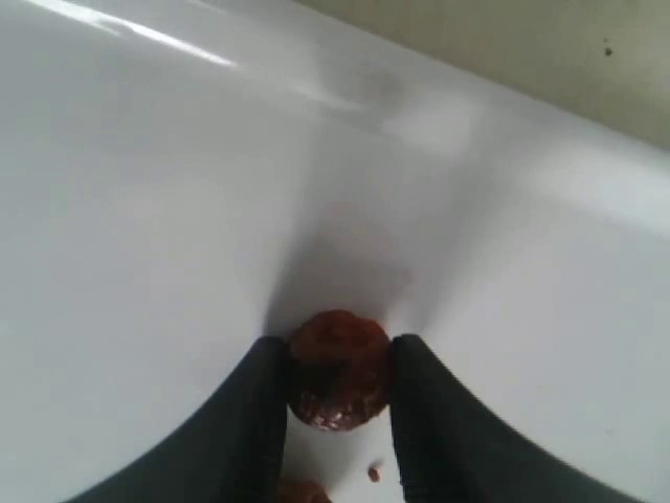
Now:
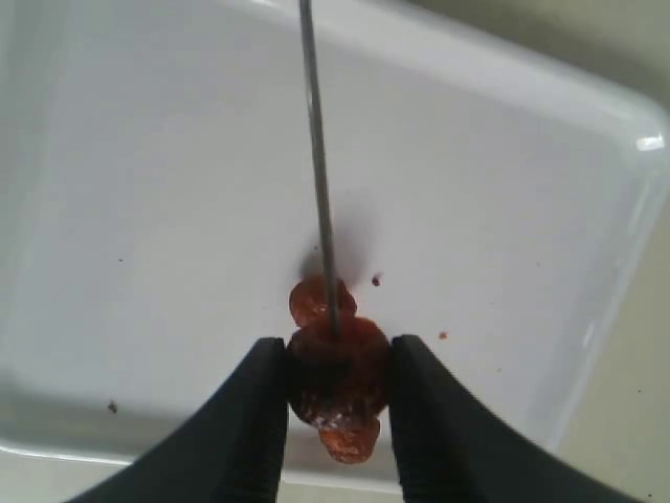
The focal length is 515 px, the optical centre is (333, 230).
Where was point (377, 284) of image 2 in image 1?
[375, 475]
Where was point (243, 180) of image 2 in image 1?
[160, 331]
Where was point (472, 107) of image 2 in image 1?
[521, 210]
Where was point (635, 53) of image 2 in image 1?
out of view
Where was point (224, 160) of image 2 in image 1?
[128, 301]
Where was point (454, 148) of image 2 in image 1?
[494, 270]
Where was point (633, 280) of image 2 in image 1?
out of view
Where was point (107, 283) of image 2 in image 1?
out of view
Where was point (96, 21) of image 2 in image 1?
out of view
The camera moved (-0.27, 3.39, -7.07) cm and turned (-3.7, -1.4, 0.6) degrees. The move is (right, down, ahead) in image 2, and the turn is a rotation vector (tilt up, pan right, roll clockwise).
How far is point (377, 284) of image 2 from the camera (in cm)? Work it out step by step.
In image 1: (375, 475)
Lens distortion: small
Corrected for the turn = (375, 475) rotated by (3.7, 1.4, -0.6) degrees = (389, 435)
Parallax in y = 435 - 284 = 151 px
Pixels from centre = 435 - 230 = 205 px
Depth = (focal length * move down - pixels from centre * move ahead) / parallax = (515 * 3.39 - 205 * (-7.07)) / 151 = (1745.85 - (-1449.35)) / 151 = 3195.2 / 151 = 21.2 cm
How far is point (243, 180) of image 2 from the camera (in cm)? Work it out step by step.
In image 1: (160, 331)
Lens distortion: small
Corrected for the turn = (160, 331) rotated by (3.7, 1.4, -0.6) degrees = (177, 298)
Parallax in y = 298 - 180 = 118 px
Pixels from centre = 298 - 230 = 68 px
Depth = (focal length * move down - pixels from centre * move ahead) / parallax = (515 * 3.39 - 68 * (-7.07)) / 118 = (1745.85 - (-480.76)) / 118 = 2226.61 / 118 = 18.9 cm
